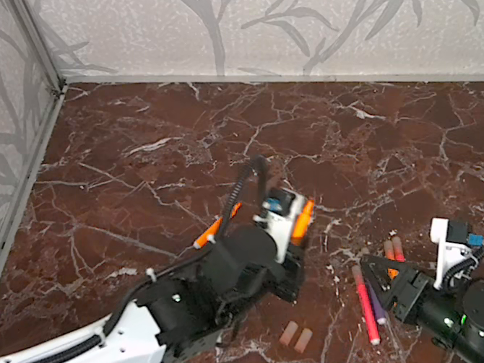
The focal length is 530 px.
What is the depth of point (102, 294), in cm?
91.6
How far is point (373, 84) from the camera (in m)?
1.236
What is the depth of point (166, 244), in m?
0.977
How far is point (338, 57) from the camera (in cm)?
123.8
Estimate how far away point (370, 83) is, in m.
1.236
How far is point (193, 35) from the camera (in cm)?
119.2
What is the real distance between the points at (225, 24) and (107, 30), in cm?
26.0
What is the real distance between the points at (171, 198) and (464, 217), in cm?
56.5
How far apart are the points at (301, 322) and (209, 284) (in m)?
0.345
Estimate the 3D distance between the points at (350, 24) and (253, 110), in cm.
28.8
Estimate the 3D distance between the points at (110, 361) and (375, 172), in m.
0.685
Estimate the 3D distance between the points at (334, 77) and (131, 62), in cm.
48.0
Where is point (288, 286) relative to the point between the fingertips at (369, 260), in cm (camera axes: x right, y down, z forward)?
-11.4, 1.9, -5.6
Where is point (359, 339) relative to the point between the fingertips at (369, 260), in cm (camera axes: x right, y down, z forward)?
0.2, 15.8, 11.7
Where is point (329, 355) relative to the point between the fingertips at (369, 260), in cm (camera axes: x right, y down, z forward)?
-4.8, 17.5, 9.7
